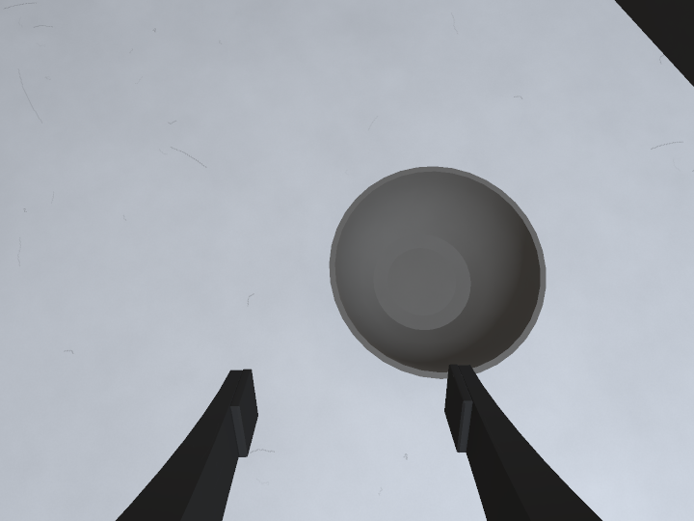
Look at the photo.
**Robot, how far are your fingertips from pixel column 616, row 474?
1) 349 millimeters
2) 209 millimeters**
2

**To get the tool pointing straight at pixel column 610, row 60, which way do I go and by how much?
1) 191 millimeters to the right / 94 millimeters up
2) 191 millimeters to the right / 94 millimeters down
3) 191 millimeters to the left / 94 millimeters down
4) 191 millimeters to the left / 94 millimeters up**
1

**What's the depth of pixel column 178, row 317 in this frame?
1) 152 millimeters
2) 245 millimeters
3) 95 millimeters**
2

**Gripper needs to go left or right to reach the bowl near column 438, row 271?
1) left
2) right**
2

